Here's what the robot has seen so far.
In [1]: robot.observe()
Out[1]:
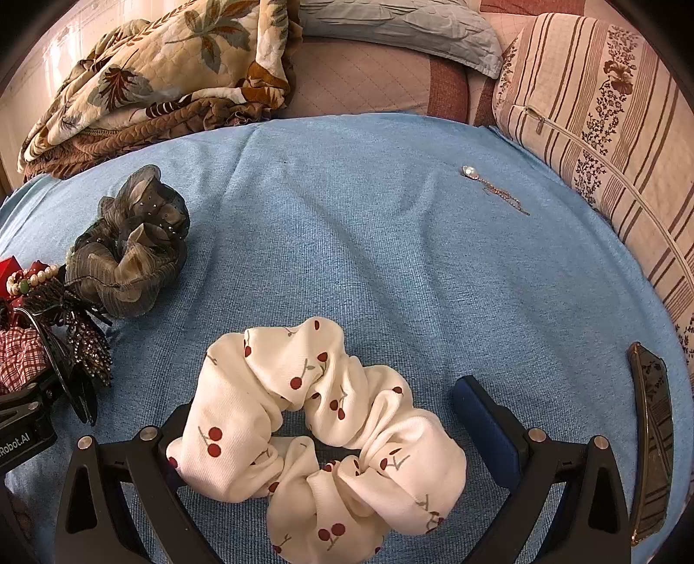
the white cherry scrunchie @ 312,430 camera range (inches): 3.2
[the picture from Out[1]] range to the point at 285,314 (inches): 5.0
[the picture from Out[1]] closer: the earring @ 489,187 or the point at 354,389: point at 354,389
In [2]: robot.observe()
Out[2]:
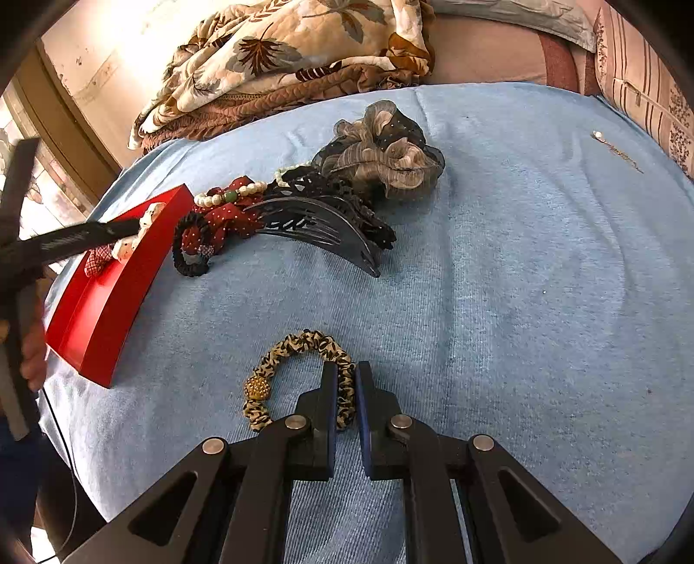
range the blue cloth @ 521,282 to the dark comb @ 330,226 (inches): 4.5
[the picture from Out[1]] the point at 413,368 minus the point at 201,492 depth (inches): 2.3
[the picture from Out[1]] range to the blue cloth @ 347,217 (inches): 6.9
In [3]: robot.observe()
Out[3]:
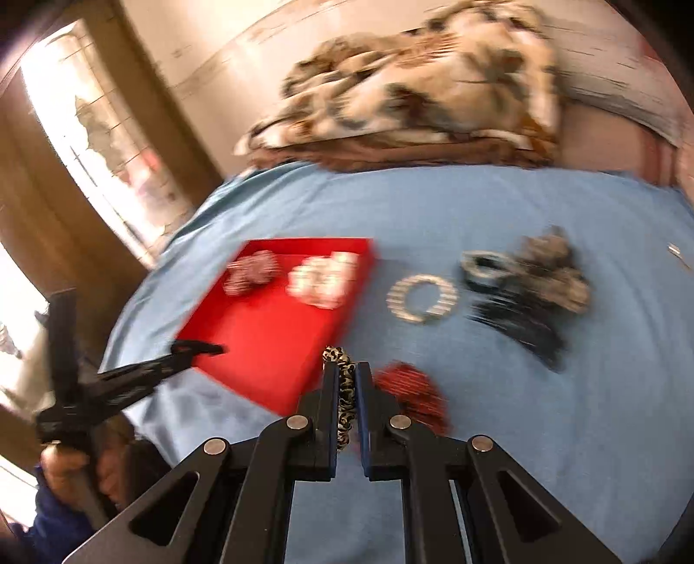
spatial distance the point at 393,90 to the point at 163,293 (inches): 25.9
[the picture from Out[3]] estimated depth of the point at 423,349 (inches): 9.9
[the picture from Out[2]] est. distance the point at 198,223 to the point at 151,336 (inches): 4.0
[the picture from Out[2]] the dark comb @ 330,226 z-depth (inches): 5.9
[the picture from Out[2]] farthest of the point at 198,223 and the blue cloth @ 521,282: point at 198,223
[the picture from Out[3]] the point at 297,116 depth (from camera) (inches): 23.2
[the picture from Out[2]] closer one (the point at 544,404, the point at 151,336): point at 544,404
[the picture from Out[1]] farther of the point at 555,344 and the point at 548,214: point at 548,214
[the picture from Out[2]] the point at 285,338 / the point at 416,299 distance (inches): 2.9
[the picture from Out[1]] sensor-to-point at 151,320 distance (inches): 4.8
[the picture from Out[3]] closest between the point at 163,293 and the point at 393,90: point at 393,90
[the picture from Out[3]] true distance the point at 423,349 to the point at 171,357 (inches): 9.7
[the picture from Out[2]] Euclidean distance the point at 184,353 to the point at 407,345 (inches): 5.7
